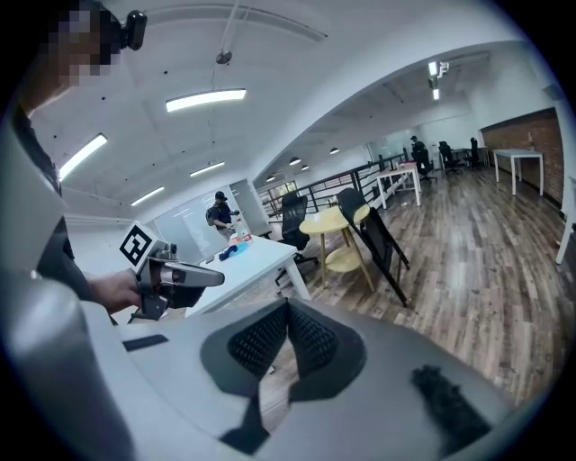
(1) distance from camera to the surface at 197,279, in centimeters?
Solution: That's 19.6 centimeters.
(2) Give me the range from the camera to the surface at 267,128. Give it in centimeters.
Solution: It's about 337.8 centimeters away.
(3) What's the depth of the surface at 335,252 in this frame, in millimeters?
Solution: I'd say 1377 millimeters.
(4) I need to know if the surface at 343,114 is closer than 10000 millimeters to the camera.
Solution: Yep.
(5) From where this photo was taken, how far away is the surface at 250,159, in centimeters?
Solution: About 509.0 centimeters.
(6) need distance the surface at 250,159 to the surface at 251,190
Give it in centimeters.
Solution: 129.3 centimeters or so.
